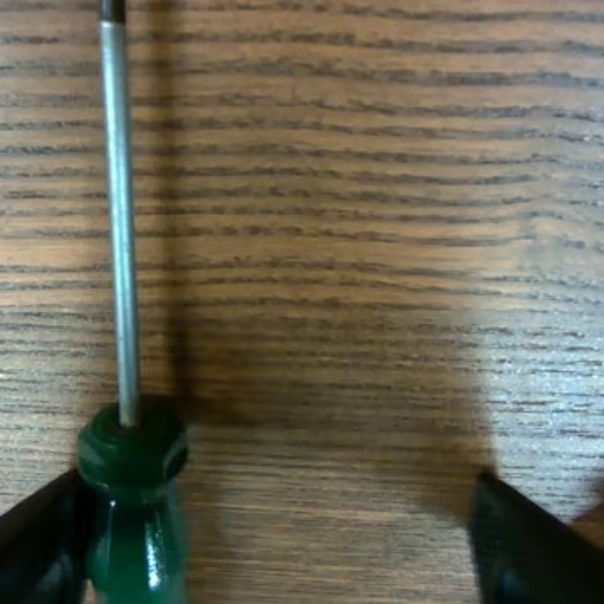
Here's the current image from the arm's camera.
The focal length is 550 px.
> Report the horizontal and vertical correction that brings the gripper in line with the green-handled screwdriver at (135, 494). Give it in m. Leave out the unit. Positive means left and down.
[0.022, -0.010]
